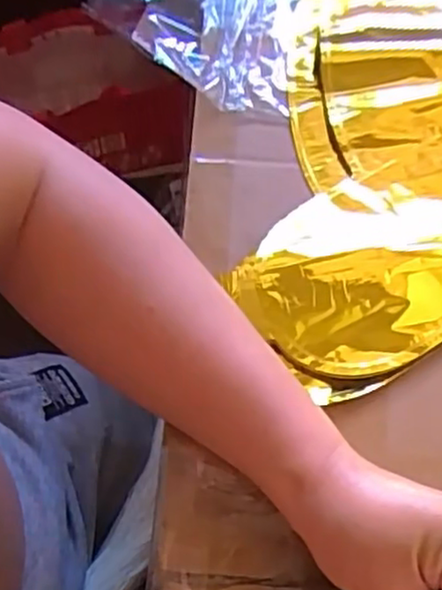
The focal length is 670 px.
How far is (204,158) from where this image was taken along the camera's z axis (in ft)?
1.44

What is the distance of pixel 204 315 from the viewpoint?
319 mm

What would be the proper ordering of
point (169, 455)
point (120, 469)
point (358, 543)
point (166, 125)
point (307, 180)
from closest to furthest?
point (358, 543), point (169, 455), point (307, 180), point (120, 469), point (166, 125)

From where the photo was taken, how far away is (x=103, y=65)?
1.02 meters

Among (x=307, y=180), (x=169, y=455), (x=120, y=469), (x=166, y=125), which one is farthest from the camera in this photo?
(x=166, y=125)

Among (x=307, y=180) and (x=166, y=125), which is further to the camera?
(x=166, y=125)

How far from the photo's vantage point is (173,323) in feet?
1.02

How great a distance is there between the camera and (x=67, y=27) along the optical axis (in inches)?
39.85

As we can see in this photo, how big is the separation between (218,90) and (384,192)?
12.5 centimetres

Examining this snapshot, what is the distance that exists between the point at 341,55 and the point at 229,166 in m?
0.10

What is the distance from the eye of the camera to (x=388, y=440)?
0.36 metres

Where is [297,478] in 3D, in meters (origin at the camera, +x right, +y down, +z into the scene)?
(0.035, 0.083, 0.294)

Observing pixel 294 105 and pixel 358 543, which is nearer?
pixel 358 543

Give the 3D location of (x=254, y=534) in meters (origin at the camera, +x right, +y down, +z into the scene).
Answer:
(0.018, 0.127, 0.341)

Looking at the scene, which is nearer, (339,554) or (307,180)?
(339,554)

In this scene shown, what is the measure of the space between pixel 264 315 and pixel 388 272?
74 mm

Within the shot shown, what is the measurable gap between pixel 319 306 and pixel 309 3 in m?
0.22

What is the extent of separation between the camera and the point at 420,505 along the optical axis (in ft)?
0.91

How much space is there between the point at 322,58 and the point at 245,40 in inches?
1.99

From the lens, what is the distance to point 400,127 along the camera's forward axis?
0.44m

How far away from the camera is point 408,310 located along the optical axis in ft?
1.26

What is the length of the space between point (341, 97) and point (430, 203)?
89 mm

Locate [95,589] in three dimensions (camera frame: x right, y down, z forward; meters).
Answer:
(-0.095, 0.220, 0.469)
